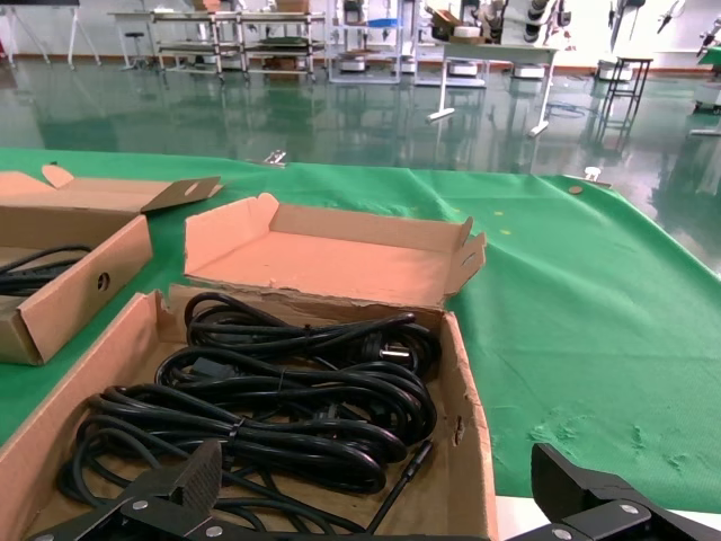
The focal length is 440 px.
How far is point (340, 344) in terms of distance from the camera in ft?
1.02

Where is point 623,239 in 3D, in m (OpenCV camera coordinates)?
(0.304, -0.038, 0.511)

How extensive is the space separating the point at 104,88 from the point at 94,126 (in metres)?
1.36

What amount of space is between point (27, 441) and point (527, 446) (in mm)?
286

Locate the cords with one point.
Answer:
(293, 396)

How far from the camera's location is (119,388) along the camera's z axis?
11.37 inches

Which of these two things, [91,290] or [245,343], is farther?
[91,290]

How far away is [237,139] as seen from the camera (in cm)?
311.9

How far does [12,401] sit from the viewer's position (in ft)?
1.01

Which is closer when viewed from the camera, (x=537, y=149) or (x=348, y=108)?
(x=537, y=149)

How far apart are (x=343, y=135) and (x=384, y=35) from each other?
72.45 inches

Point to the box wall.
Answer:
[469,450]

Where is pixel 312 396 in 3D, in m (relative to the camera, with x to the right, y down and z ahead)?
(-0.032, 0.079, 0.281)

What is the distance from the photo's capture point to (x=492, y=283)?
43.5 cm

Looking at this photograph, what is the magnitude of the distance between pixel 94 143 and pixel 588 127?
11.481ft

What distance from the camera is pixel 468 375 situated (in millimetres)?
276

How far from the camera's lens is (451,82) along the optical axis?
13.322ft

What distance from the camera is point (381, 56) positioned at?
4.46 meters

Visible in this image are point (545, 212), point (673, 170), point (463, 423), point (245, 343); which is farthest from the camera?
point (673, 170)
